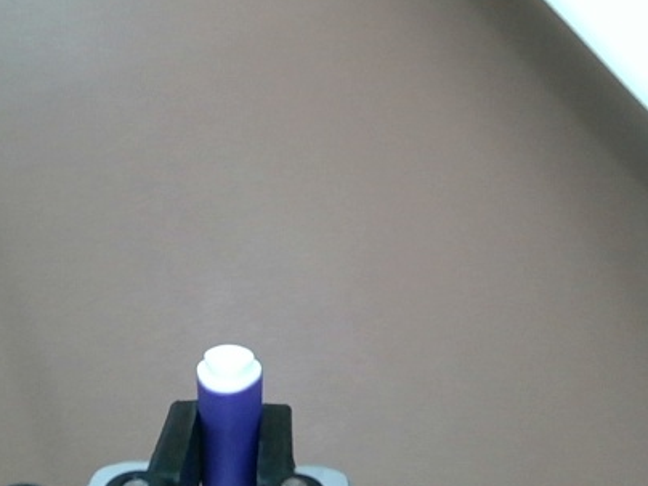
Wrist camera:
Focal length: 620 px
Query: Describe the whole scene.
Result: Most of the view is a plain, brownish-grey surface, with a bright white area in the top right corner. At the bottom, two black gripper fingers clasp a purple cylinder with a white tip.
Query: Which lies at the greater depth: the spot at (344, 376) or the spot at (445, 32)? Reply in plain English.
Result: Of the spot at (344, 376) and the spot at (445, 32), the one with the larger depth is the spot at (445, 32).
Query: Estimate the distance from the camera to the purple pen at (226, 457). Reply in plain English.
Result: The depth of the purple pen at (226, 457) is 15.5 centimeters.
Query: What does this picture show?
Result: A gripper with black fingers holds a purple cylindrical object with a white end in front of a plain brownish-grey surface.
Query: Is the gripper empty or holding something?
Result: It is holding something between its fingers.
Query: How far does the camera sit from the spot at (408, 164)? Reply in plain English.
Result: The z-distance from the camera to the spot at (408, 164) is 45.2 centimeters.
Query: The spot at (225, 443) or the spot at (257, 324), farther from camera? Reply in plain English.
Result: In this photo, of the spot at (225, 443) and the spot at (257, 324), the more distant one is the spot at (257, 324).
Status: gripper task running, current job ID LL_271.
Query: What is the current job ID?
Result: LL_271
